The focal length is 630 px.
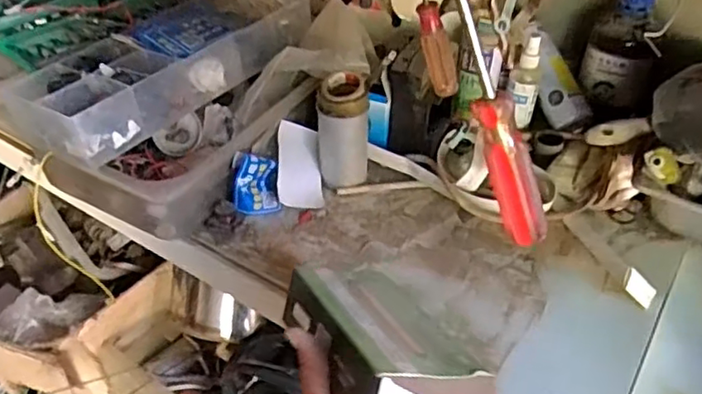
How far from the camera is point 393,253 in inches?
25.53

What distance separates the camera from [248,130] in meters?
0.669

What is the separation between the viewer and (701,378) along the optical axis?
1.754 ft

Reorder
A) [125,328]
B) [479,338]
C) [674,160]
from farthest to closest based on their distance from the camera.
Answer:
[125,328] → [674,160] → [479,338]

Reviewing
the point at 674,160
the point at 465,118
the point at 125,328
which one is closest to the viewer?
the point at 674,160

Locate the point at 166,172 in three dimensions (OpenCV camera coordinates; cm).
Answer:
(-19.0, -2.5, 64.7)

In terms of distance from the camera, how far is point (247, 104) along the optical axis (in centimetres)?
67.5

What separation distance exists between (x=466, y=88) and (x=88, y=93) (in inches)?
16.32

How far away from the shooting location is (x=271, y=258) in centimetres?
64.5

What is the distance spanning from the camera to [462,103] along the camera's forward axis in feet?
2.470

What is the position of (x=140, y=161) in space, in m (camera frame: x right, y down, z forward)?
(-0.223, -0.037, 0.662)

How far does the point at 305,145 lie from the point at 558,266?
0.307 metres

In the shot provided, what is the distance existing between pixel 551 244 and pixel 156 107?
1.385 feet

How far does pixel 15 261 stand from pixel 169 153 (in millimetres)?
442

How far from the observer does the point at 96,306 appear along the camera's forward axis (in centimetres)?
86.1

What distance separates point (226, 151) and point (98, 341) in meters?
0.389

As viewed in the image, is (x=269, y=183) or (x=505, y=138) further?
(x=269, y=183)

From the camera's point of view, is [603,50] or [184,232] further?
[603,50]

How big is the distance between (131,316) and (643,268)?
67.2cm

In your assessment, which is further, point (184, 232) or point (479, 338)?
point (184, 232)

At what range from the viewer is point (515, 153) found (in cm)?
32.7

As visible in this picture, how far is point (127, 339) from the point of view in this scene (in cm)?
89.5

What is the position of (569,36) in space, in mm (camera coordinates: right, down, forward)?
(293, -216, 838)
